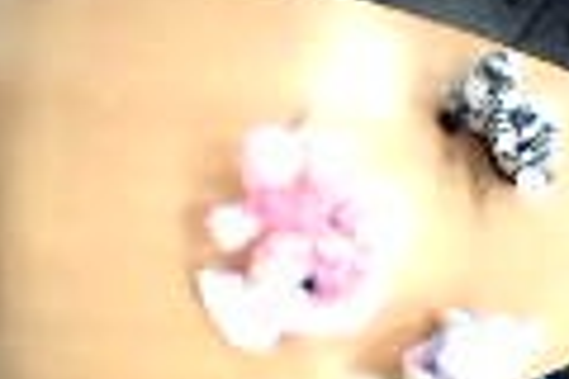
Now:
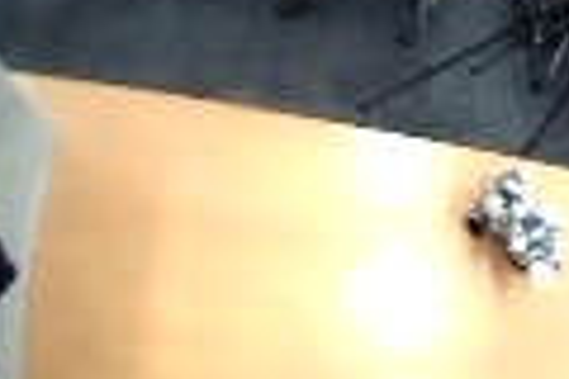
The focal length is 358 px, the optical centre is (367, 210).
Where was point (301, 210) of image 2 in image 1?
[207, 84]
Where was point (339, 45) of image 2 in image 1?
out of view
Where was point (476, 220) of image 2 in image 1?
[452, 113]
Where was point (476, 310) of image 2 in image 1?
[448, 227]
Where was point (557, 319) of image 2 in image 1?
[544, 242]
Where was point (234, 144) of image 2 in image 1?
out of view
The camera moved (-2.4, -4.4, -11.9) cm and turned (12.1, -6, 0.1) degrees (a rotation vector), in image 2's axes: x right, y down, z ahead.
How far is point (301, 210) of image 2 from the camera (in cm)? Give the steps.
In image 1: (207, 84)
Lens distortion: too large to triangulate
Depth by eye: about 41.8 cm
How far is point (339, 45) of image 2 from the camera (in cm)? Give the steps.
In image 1: out of view, so can't triangulate
Depth by eye: about 136.8 cm
